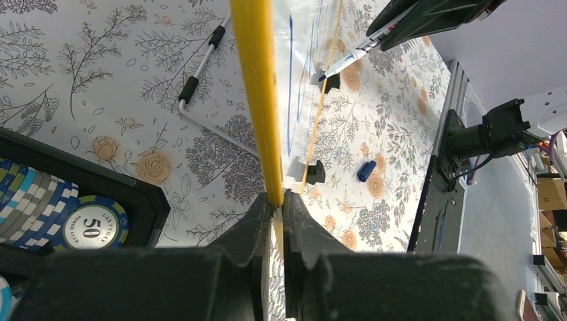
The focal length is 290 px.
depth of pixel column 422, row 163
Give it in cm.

I'd say 53.7 centimeters.

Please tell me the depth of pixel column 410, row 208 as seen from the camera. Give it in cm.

47.6 centimeters from the camera.

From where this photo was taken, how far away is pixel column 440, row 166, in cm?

55.7 centimeters.

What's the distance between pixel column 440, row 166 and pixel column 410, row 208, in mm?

It's about 142 millimeters.

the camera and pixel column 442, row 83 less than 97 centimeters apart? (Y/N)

Y

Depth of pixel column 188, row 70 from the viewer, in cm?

Around 28.6 centimeters.

